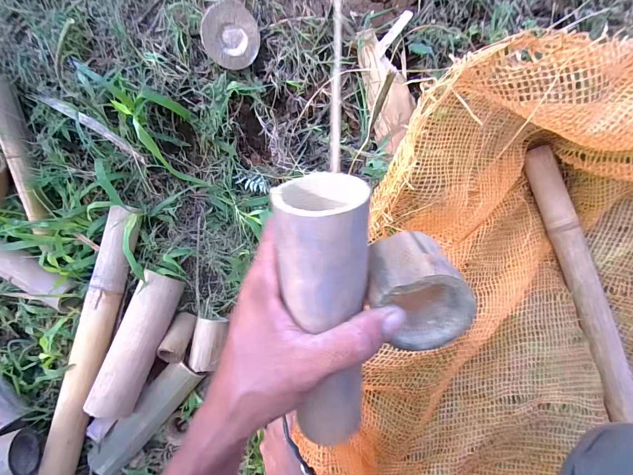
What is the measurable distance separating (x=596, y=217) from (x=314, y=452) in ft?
1.780

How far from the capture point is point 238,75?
44.0 centimetres

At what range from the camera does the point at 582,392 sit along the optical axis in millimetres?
478

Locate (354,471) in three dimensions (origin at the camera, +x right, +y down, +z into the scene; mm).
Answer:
(47, 294, 417)

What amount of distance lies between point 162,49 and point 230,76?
0.087 meters

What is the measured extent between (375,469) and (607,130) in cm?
49.5

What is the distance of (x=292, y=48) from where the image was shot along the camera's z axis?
42.6 centimetres

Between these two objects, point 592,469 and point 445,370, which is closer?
point 592,469

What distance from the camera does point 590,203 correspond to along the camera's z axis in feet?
1.669

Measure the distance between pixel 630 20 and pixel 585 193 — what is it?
8.95 inches

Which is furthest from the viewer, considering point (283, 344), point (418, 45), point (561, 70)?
point (418, 45)

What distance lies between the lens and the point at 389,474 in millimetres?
477

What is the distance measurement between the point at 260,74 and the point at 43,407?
595 millimetres

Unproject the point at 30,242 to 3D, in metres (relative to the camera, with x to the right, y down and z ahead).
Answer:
(-0.441, 0.008, 0.503)

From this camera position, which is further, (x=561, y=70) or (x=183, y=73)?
(x=183, y=73)

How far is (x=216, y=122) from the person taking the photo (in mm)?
450

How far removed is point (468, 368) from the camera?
50.5cm

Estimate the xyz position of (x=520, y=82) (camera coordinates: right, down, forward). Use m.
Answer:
(0.198, -0.150, 0.332)

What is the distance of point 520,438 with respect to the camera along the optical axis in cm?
47.2

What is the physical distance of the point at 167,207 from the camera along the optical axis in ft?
1.645

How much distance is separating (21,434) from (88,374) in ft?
0.346

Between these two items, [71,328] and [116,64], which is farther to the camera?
[71,328]

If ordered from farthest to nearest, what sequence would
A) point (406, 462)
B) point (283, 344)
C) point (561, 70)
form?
point (406, 462), point (561, 70), point (283, 344)
